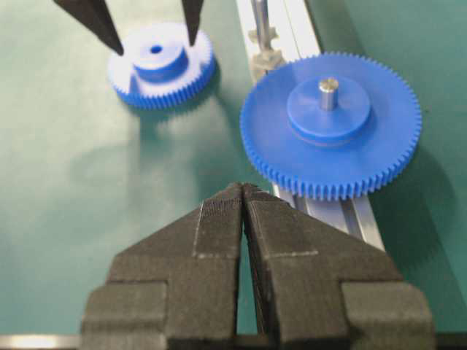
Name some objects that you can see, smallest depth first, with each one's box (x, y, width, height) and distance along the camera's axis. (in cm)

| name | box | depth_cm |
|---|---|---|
| metal shaft | [319, 77, 20, 34] | 29.7 |
| small blue gear | [240, 53, 182, 148] | 30.2 |
| metal shaft | [251, 0, 20, 51] | 37.7 |
| small blue gear | [108, 23, 107, 86] | 40.7 |
| metal rail | [236, 0, 149, 250] | 41.1 |

